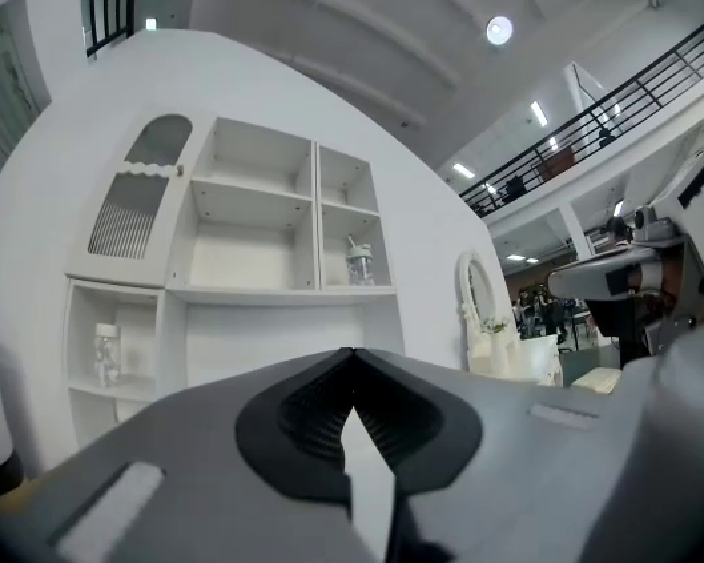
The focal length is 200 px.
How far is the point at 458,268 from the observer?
1.365 metres

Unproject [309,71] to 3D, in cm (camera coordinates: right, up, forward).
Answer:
(-85.8, 417.6, 269.6)

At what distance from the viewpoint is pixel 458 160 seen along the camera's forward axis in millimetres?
4521

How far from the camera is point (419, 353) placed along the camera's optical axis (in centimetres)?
96.9

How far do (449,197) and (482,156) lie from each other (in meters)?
4.608

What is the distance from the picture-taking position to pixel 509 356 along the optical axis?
1134mm

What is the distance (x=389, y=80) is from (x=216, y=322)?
5.149 meters

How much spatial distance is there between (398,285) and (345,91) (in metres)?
4.673

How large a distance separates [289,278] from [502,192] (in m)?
4.691

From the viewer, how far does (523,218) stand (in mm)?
2806

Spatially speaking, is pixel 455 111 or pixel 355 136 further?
pixel 455 111

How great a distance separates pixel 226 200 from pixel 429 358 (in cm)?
112.6

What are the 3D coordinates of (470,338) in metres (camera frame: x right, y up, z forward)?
(0.725, -0.367, 1.134)

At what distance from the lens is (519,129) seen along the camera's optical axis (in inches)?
132.15

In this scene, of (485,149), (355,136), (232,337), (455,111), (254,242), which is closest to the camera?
(232,337)

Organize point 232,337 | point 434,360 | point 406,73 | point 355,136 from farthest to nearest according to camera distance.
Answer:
1. point 406,73
2. point 355,136
3. point 434,360
4. point 232,337

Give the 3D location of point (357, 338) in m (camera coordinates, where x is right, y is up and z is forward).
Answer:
(0.022, -0.241, 0.837)

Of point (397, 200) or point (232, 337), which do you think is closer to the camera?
point (232, 337)

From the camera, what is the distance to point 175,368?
40.7 cm

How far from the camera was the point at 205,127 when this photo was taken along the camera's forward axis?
447 millimetres

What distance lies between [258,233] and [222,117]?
1.497 feet

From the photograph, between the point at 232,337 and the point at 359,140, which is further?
the point at 359,140

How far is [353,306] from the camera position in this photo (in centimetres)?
86.5
